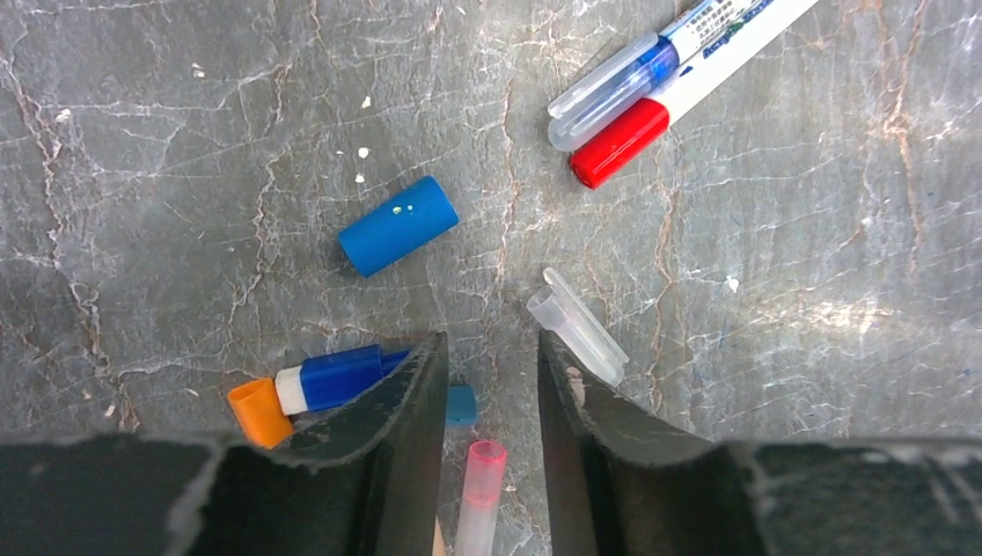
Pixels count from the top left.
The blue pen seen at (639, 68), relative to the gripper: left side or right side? right
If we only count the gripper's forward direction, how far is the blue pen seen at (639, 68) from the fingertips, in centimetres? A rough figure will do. 6
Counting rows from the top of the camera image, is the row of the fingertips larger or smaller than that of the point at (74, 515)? smaller
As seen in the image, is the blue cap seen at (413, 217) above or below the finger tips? above
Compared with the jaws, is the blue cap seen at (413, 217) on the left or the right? left
